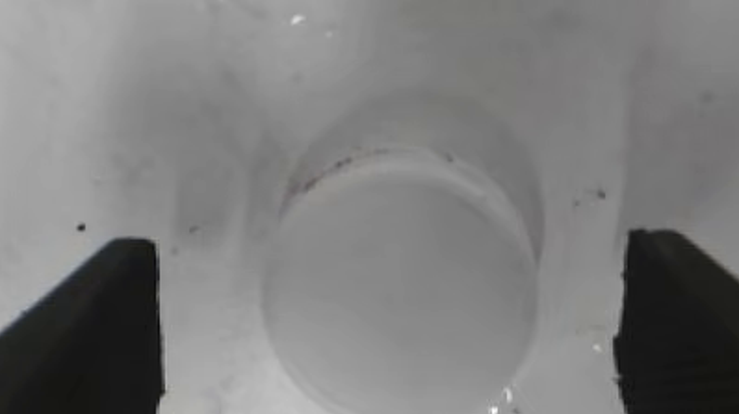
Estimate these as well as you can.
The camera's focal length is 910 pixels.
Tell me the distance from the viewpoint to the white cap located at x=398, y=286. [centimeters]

13.6 cm.

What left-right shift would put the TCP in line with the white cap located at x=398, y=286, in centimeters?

0.1 cm right.

